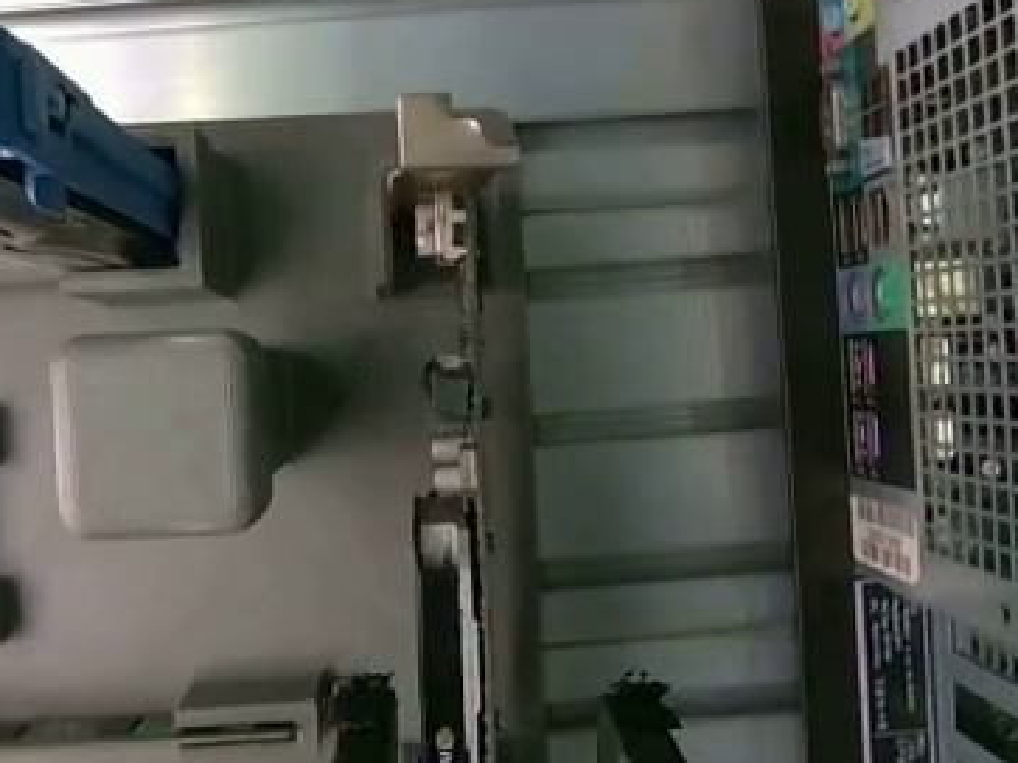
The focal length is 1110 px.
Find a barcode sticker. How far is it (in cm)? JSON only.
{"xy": [884, 531], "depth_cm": 26.2}
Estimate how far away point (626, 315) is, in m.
0.30
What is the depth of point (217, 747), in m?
0.28
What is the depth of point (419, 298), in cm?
29.4
